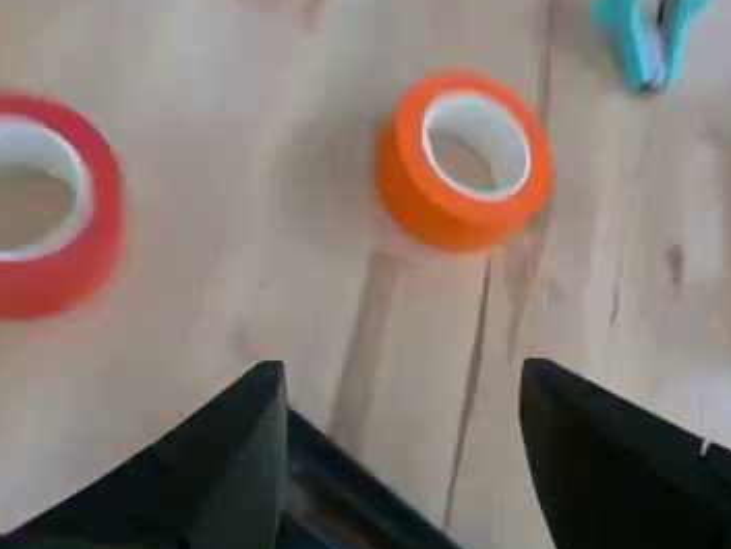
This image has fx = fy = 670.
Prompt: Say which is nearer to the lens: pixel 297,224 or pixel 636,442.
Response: pixel 636,442

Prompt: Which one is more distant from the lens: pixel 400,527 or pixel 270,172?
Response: pixel 270,172

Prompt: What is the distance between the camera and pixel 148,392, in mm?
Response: 199 millimeters

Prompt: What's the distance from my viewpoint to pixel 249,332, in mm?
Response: 215 millimeters

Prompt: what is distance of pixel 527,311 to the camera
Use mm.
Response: 251 millimeters

